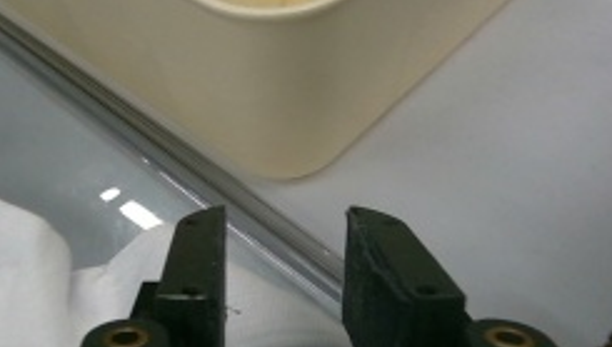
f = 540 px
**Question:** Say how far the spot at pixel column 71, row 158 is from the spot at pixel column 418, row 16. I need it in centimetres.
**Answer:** 13.8

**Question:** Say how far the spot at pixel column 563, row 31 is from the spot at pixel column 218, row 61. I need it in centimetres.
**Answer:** 16.8

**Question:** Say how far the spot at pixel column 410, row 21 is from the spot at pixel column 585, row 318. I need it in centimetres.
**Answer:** 10.5

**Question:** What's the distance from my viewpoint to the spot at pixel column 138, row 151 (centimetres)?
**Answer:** 20.8

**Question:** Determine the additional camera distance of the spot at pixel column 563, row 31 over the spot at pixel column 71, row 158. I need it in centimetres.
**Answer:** 4.5

